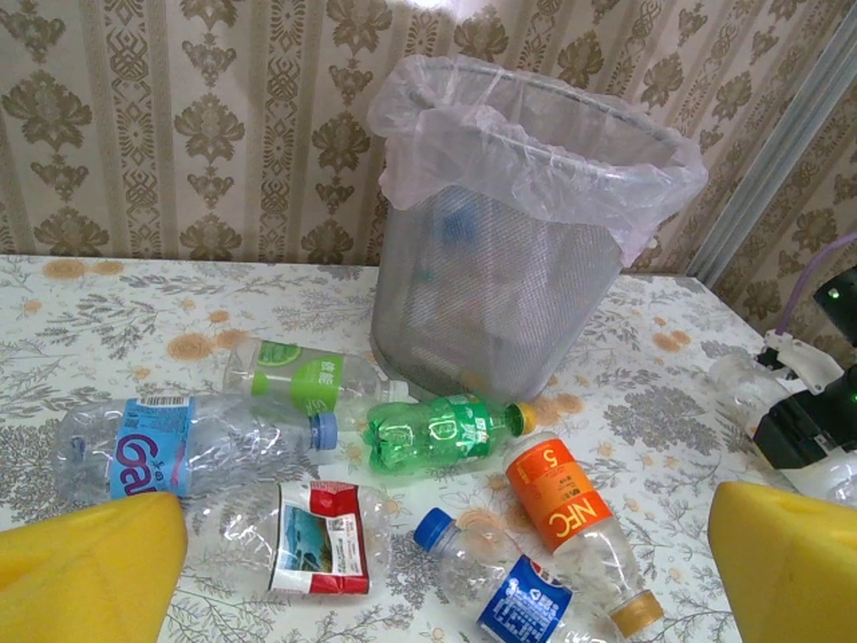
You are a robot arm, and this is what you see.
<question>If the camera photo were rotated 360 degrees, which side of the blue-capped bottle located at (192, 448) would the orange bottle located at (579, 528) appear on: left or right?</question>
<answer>Right.</answer>
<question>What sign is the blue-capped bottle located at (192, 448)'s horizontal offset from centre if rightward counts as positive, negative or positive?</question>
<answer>Negative.</answer>
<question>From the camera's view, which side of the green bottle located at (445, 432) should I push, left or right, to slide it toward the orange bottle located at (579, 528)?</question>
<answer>Left.</answer>
